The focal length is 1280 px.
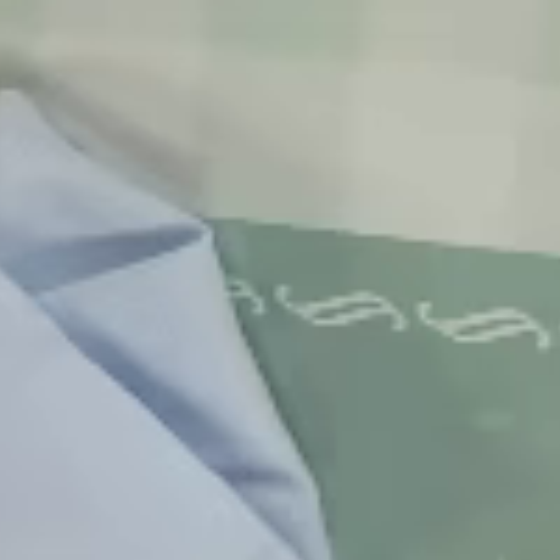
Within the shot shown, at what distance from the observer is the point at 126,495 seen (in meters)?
0.33

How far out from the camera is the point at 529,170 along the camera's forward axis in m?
0.32

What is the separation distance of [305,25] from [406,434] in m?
0.10

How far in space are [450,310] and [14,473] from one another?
0.396ft

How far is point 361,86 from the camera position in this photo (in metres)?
0.32

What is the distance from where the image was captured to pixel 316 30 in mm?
320

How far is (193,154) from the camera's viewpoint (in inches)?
12.82

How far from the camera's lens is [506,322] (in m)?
0.32

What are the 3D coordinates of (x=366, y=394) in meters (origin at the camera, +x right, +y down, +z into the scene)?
(0.022, 0.029, 0.324)

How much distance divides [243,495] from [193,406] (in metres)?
0.03

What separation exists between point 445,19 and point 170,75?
0.224 feet

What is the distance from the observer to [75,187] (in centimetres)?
32.5

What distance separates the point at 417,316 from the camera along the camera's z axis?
32.1 centimetres

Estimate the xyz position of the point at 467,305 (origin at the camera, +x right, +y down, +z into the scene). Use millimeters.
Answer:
(46, 6, 319)

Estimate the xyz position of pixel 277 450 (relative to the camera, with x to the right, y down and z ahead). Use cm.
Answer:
(-0.1, 4.4, 32.6)

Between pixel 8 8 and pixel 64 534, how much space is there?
13.6cm

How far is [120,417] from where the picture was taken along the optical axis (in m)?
0.33

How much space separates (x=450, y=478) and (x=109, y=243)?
105mm
